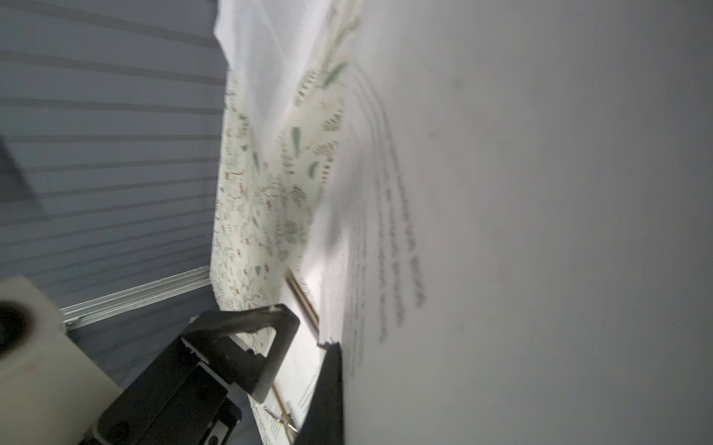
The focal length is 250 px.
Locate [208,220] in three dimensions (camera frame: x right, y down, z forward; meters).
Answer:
(-0.374, 0.007, 0.690)

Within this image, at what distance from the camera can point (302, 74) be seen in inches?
9.01

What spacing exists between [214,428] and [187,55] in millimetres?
442

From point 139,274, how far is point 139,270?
0.066 ft

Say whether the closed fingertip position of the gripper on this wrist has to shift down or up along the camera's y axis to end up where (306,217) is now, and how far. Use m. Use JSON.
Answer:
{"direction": "up", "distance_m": 0.051}

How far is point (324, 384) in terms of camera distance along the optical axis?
0.240 feet

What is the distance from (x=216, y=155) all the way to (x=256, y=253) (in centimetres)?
25.2

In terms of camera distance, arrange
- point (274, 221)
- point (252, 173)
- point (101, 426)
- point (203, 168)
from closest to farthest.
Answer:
point (101, 426), point (274, 221), point (252, 173), point (203, 168)

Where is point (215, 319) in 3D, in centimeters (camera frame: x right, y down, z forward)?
(-7.6, 5.7, 14.7)

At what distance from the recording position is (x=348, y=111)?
0.19 meters

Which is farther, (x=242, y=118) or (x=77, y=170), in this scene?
(x=77, y=170)

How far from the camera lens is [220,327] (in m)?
0.14

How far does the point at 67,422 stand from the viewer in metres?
0.11

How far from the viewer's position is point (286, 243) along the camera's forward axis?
326 millimetres

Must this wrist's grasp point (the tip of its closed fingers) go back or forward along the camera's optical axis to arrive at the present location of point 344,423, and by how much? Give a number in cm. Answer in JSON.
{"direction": "back", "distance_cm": 3.4}

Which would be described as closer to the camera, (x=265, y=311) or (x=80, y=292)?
(x=265, y=311)

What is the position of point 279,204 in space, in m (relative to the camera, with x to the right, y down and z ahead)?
(-0.084, -0.015, 0.322)

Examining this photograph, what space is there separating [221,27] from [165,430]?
1.391 ft

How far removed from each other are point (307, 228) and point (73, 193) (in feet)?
1.55

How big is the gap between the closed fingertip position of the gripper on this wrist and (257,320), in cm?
6.4

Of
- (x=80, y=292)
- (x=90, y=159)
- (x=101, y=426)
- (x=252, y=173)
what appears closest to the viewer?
(x=101, y=426)

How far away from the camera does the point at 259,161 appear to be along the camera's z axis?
344 mm

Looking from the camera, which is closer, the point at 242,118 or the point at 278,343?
the point at 278,343

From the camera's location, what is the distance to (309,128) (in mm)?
238

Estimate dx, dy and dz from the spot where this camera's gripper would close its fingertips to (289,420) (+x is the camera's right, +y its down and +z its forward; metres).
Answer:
(-0.087, 0.258, 0.310)

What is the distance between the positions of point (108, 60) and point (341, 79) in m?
0.35

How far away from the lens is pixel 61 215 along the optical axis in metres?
0.46
